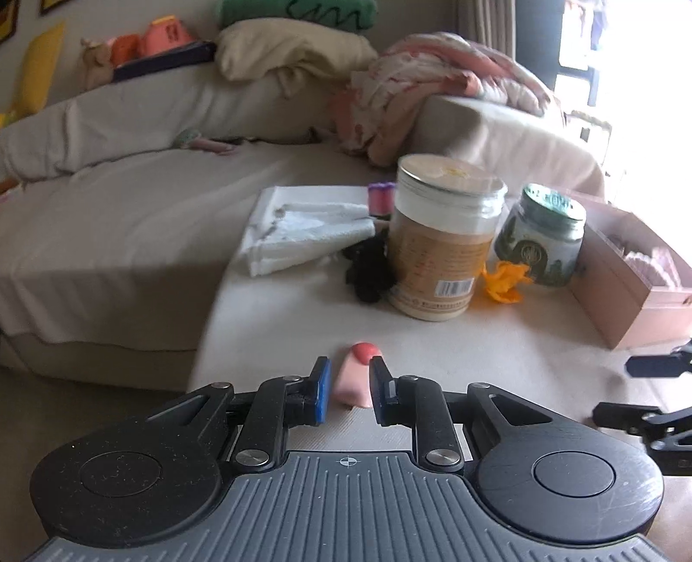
[request] Find the depth of the point at (237,213).
[reply] Around 48.8 centimetres
[request] How far off is the point at (375,260) from whoever took this picture?
[reply] Around 22.8 centimetres
[request] What's the depth of the point at (203,28) in this frame?
[reply] Around 71.5 centimetres
[request] please estimate depth for the point at (255,183)
[reply] Around 57.0 centimetres
[request] Depth check: which is nearer the camera, the point at (405,304) or the point at (171,235)?
[reply] The point at (405,304)
[request] Find the distance between the point at (222,22) and the camera.
[reply] Around 66.0 centimetres
